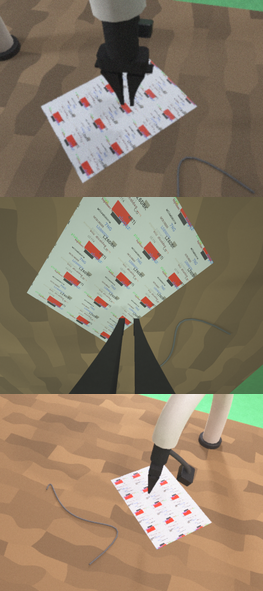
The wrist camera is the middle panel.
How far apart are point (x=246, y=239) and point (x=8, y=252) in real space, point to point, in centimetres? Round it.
39 centimetres.
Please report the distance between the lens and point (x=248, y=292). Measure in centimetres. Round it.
19 centimetres.
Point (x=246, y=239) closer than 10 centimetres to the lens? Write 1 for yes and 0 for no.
0
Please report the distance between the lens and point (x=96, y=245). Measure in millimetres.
153 millimetres.
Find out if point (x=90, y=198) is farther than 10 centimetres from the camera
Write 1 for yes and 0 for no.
1
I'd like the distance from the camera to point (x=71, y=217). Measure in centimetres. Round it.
14 centimetres.
